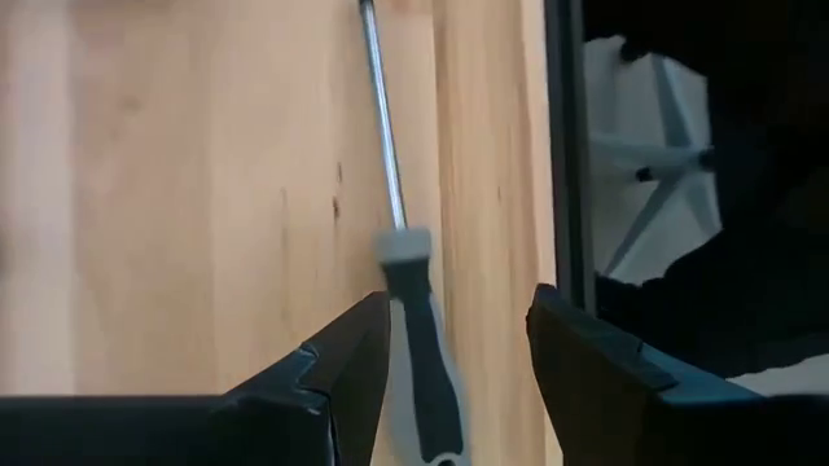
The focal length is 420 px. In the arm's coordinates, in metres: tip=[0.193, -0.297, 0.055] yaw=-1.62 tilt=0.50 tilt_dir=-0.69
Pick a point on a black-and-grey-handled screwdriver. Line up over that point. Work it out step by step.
Black-and-grey-handled screwdriver: at (413, 298)
Spot straight below the gripper: (399, 292)
Gap right in the picture ~ 0.006 m
Gap up in the picture ~ -0.003 m
Picture right, in the arm's axes = (cos(yaw), sin(yaw)) = (cos(-1.62), sin(-1.62)) = (-0.049, -0.999)
Picture up, in the arm's axes = (-sin(yaw), cos(yaw)) = (0.999, -0.049)
Move = gap right * picture right + gap up * picture up = 0.006 * (-0.049, -0.999) + (-0.003) * (0.999, -0.049) = (-0.003, -0.006) m
New position = tip + move = (0.193, -0.297) + (-0.003, -0.006) = (0.190, -0.303) m
Length of the move = sqrt((-0.003)**2 + (-0.006)**2) = 0.007 m
Already lined up (within 0.02 m)? 0.007 < 0.02, so yes
